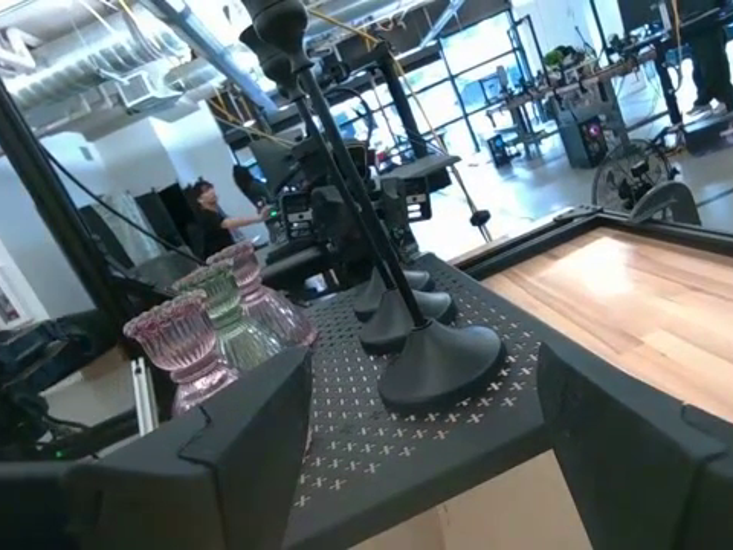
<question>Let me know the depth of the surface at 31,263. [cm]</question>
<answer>414.8</answer>
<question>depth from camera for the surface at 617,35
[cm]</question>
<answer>446.6</answer>
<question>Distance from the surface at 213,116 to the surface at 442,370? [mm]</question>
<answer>5308</answer>
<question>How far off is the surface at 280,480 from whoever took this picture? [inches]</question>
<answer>3.2</answer>
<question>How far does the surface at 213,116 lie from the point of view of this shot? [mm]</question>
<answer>5039</answer>
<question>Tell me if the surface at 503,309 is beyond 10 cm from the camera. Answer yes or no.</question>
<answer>yes</answer>
